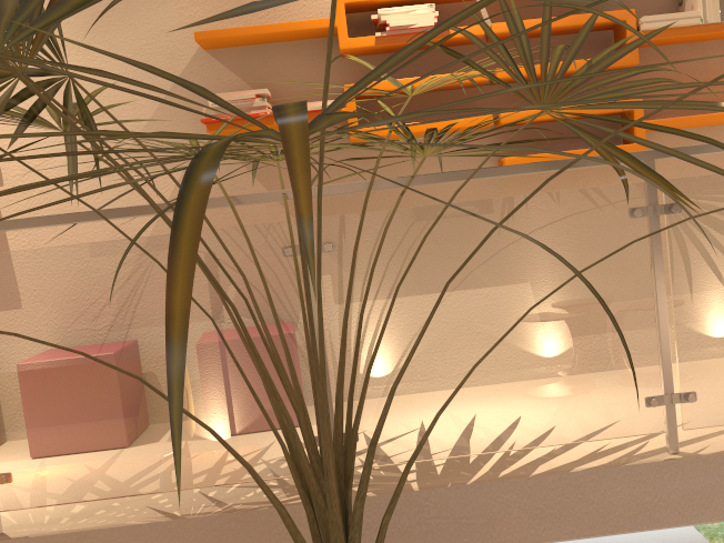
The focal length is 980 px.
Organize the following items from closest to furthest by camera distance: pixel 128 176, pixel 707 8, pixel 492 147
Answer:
pixel 492 147 → pixel 128 176 → pixel 707 8

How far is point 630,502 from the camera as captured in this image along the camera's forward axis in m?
2.82

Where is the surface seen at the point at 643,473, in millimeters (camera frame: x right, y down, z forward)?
(820, 589, 2812)

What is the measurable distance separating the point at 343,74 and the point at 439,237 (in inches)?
62.9

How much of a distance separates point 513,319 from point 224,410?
0.87 meters

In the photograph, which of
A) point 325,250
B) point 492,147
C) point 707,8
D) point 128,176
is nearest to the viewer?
point 492,147

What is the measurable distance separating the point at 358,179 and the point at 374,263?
5.90 ft

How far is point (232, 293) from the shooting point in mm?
2820

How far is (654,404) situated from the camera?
9.27ft

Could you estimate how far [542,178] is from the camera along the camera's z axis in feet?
13.8

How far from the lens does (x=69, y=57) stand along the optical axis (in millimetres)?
4196

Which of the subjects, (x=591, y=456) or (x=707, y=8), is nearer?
(x=591, y=456)

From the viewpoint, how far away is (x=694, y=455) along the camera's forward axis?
9.26 ft

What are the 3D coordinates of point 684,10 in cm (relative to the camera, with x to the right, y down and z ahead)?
(135, -109, 409)

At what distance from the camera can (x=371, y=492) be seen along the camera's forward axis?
2858mm

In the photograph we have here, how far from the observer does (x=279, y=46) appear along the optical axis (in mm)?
4190

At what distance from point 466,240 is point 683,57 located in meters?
1.93

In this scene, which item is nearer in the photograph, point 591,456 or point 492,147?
point 492,147

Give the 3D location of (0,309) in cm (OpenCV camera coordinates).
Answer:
(-101, 11, 283)

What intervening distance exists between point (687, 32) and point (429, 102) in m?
1.09

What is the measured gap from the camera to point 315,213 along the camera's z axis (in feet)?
13.9

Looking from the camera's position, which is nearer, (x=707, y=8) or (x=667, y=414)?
(x=667, y=414)

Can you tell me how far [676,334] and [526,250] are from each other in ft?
1.66
